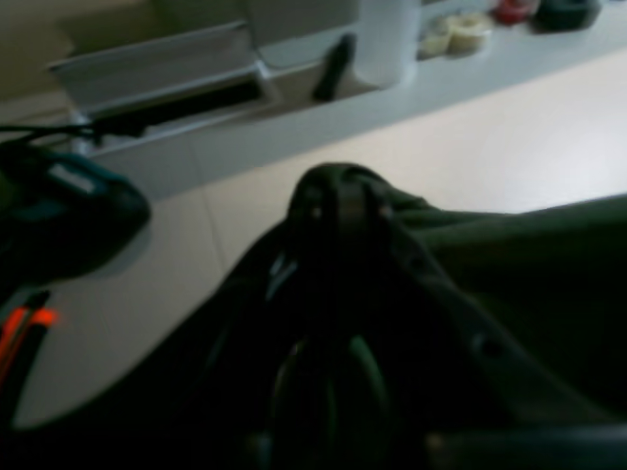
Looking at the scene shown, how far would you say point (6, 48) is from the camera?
0.52 meters

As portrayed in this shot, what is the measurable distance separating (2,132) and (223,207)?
282mm

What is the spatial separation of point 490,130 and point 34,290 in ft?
1.51

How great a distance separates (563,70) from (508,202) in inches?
8.99

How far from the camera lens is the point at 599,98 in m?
0.38

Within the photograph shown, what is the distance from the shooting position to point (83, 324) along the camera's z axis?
304 millimetres

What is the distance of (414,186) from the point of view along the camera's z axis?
0.34 meters

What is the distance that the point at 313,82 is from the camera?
43.9cm

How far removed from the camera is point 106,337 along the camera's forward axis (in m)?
0.30

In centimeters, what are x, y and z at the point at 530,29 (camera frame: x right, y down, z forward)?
(29.7, -28.2, 45.9)

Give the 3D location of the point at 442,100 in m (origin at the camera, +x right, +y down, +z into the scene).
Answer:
(0.151, -0.157, 0.402)

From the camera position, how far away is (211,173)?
0.38 meters

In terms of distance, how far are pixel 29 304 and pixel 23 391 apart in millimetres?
65

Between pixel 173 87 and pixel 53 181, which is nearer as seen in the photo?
pixel 53 181

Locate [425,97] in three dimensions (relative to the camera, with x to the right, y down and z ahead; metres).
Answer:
(0.132, -0.162, 0.408)

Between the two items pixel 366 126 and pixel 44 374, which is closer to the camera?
pixel 44 374

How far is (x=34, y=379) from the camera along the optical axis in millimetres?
285

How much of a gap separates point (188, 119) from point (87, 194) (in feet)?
0.51

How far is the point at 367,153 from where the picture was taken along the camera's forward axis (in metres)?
0.37

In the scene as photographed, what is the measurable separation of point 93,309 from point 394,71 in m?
0.39

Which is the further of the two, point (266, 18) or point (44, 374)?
point (266, 18)
